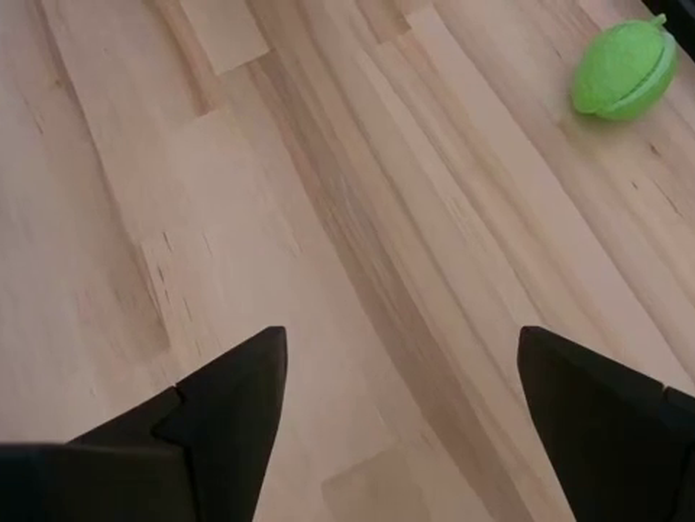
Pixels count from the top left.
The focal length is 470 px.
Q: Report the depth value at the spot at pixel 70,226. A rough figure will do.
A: It's roughly 30 cm from the lens.
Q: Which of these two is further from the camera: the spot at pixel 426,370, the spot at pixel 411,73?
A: The spot at pixel 411,73 is more distant.
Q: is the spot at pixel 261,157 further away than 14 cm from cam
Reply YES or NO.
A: YES.
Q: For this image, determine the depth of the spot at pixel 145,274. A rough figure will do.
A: Close to 29 cm.
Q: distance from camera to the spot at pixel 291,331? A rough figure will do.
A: The camera is 27 cm from the spot at pixel 291,331.
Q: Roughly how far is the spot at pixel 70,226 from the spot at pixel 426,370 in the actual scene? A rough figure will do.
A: I get 24 cm.
